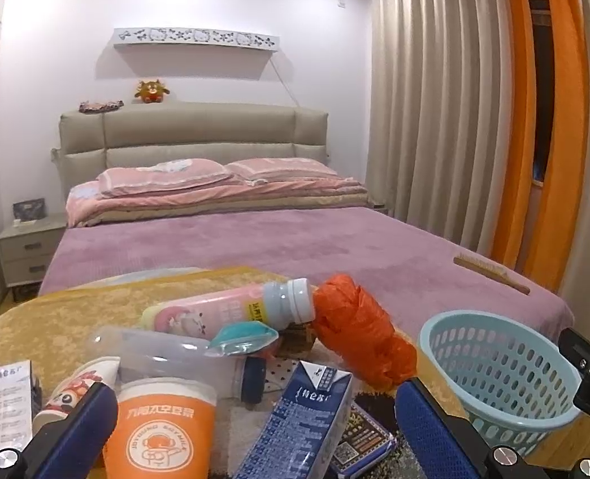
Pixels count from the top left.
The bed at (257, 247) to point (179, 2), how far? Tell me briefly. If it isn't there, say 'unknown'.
2.00 m or so.
